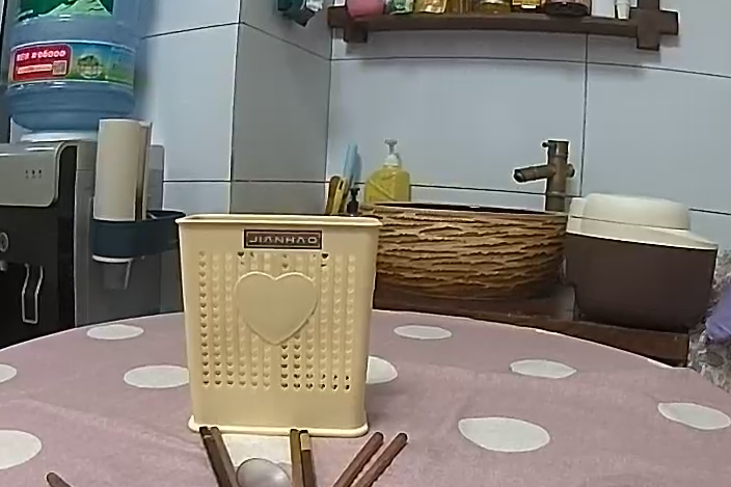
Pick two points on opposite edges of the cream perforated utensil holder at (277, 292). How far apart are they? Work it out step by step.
True size ≈ 13.1 cm
Opposite edges: (185, 321), (369, 327)
Size in pixels = √((369 − 185)² + (327 − 321)²) = 184 px
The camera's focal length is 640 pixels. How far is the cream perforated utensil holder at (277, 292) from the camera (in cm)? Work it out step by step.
Depth = focal length × true size / size in pixels = 640 × 13.1 / 184 = 45.6 cm
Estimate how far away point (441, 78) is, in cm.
135.7
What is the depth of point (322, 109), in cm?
141.8
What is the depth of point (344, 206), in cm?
141.5
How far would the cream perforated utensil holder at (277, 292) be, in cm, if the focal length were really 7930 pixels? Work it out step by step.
Depth = focal length × true size / size in pixels = 7930 × 13.1 / 184 = 564.6 cm
